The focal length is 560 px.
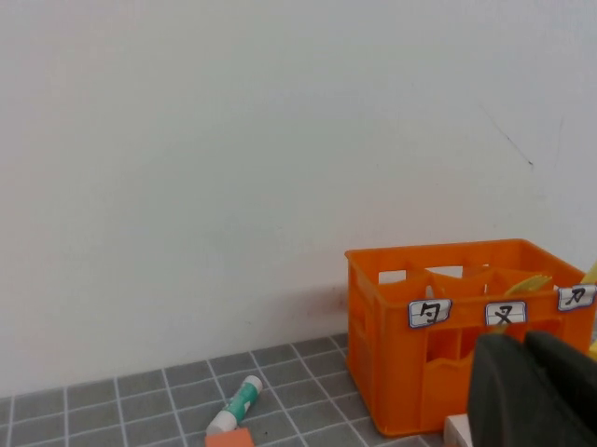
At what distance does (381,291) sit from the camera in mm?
542

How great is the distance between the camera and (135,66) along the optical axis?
55.2 cm

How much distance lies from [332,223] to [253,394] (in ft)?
0.708

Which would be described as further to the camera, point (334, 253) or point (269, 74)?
point (334, 253)

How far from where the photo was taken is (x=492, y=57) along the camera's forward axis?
66.5 cm

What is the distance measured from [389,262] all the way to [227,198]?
19.0cm

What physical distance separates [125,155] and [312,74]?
0.214m

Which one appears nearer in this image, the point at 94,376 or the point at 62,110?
the point at 62,110

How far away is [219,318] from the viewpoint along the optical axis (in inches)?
25.82

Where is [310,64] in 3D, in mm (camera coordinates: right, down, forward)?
(15, -178, 603)

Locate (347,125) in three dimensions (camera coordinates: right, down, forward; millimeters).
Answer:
(58, -120, 636)

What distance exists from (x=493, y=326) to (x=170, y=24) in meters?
0.412

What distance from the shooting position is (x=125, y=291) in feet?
2.012

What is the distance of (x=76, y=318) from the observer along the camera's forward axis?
0.606 meters

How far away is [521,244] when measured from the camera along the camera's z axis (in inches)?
24.25

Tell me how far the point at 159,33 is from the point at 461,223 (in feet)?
1.394

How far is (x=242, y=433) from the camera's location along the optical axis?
1.558 ft

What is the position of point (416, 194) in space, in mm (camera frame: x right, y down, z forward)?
(147, -45, 689)

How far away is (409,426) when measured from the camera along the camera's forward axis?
0.515 meters

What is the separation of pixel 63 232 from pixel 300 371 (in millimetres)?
292

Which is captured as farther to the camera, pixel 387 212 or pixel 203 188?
pixel 387 212
